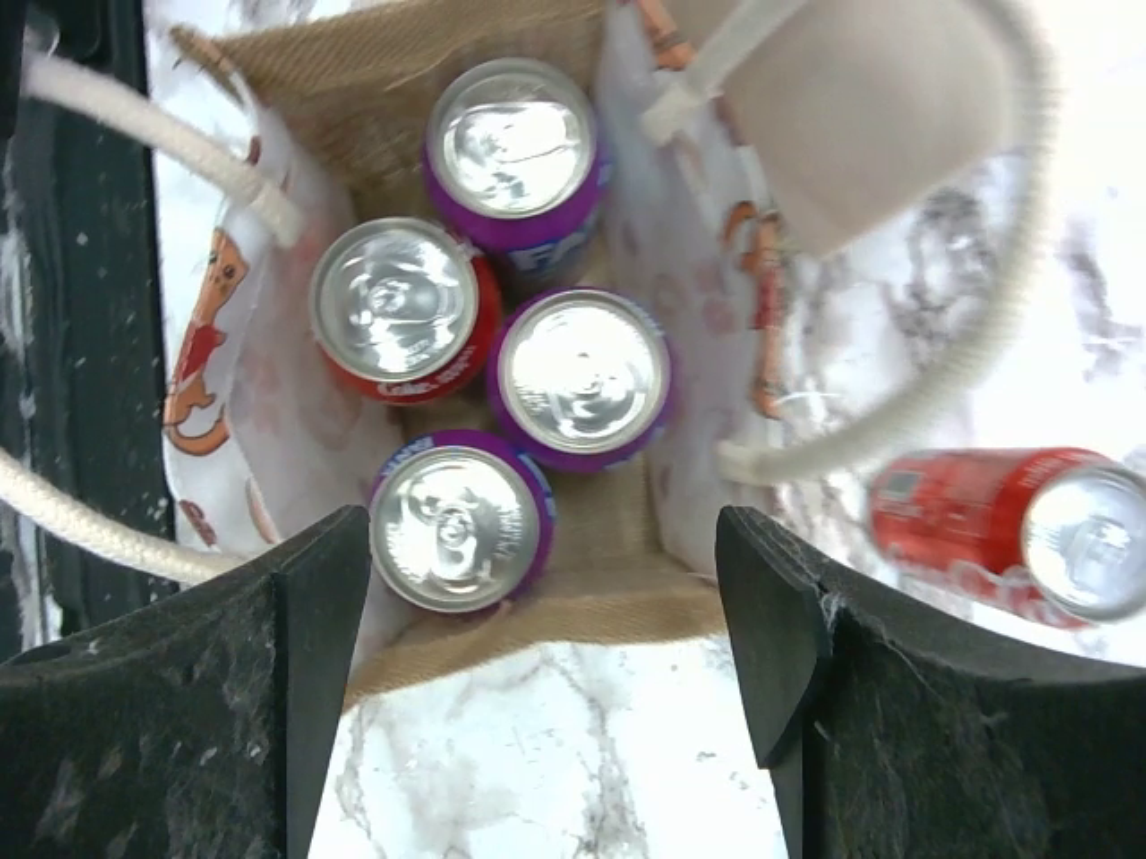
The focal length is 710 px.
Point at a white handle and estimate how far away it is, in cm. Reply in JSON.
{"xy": [889, 428], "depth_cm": 14.6}
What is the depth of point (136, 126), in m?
0.174
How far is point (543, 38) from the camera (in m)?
0.229
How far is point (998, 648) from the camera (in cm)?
7.5
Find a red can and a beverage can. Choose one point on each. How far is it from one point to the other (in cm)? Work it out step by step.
Red can: pixel (1032, 532), depth ~ 23.5 cm
Beverage can: pixel (462, 514), depth ~ 22.7 cm
Gap across the image ~ 19.0 cm
Depth gap = 23.5 - 22.7 = 0.8 cm
Straight-line distance = sqrt(gap across the image**2 + depth gap**2) = sqrt(19.0**2 + 0.8**2) = 19.0 cm
